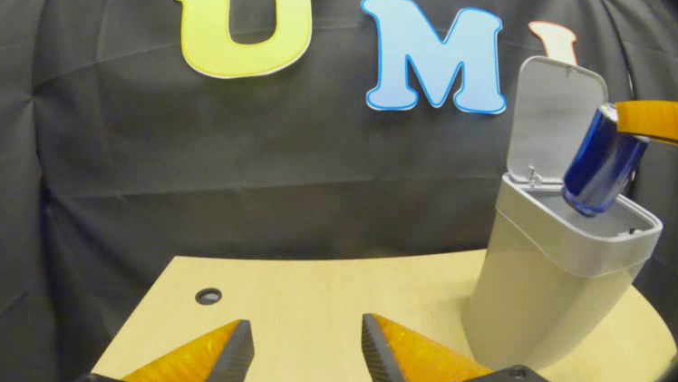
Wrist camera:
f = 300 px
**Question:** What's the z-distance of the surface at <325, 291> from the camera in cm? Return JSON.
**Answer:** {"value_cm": 53.8}

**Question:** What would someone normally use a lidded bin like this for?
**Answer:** It is normally used for holding trash until it is thrown out.

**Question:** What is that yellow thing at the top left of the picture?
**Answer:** A yellow letter U

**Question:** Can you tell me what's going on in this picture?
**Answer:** An orange gripper holds a shiny blue cylindrical object over an open bin on a light wooden table, with colorful letters on a dark cloth backdrop behind it.

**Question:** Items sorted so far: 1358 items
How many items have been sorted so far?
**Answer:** So far, 1358 items have been sorted.

